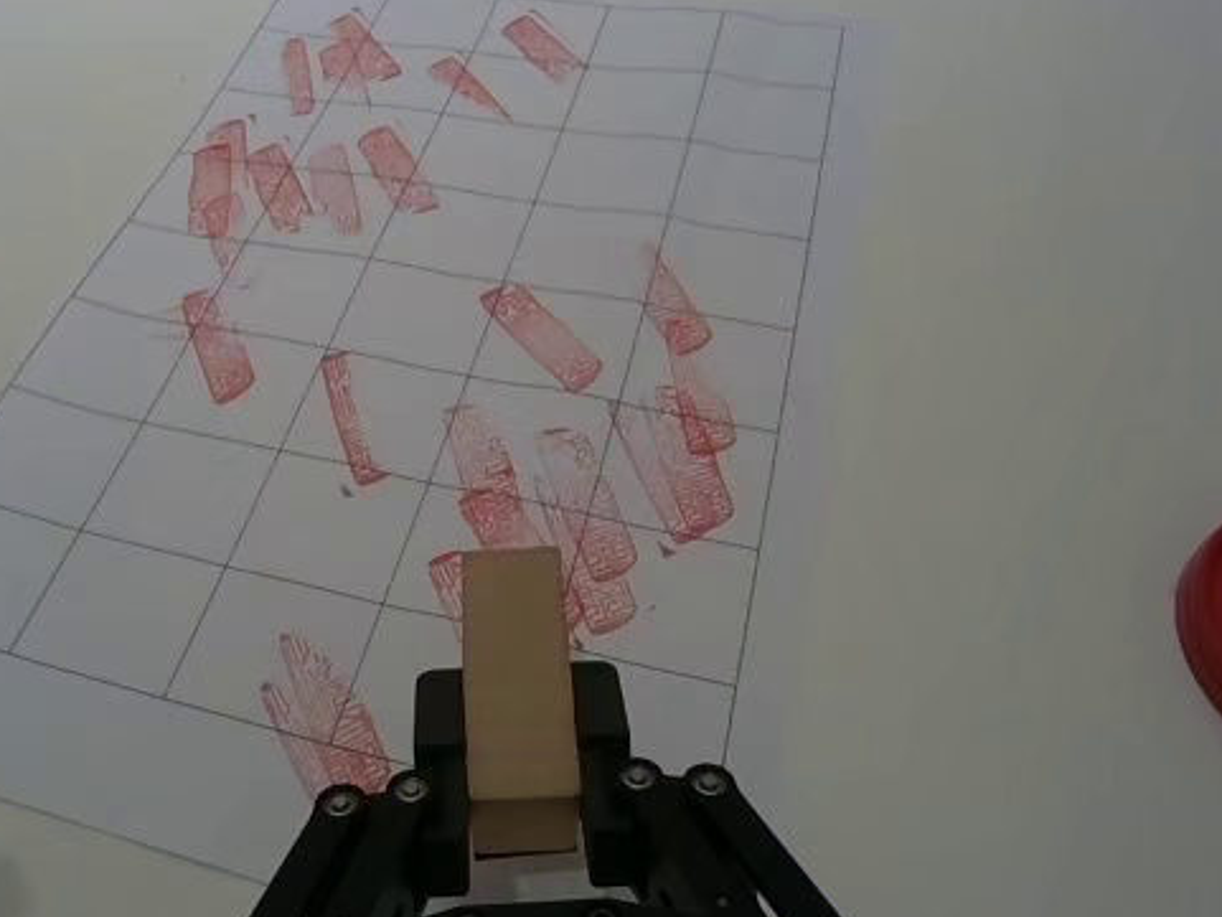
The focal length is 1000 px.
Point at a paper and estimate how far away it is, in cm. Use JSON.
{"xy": [450, 293], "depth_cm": 27.7}
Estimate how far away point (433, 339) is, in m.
0.27
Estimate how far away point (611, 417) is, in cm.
25.1
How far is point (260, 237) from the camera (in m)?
0.29
